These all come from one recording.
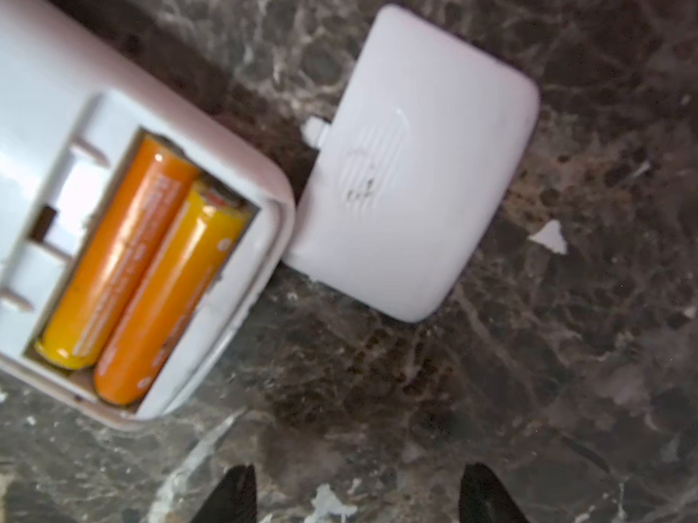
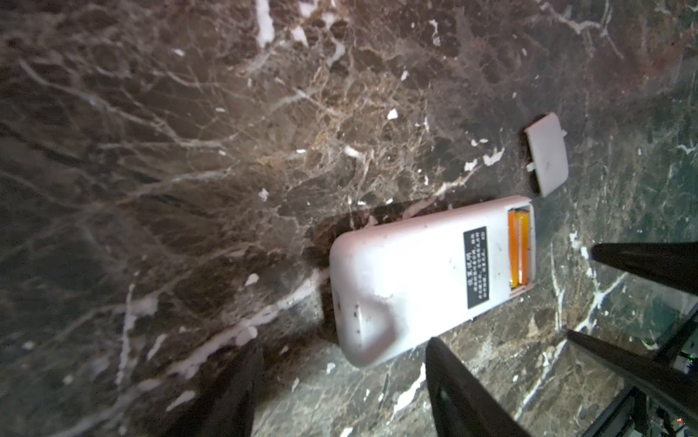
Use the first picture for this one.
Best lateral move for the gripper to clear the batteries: right.
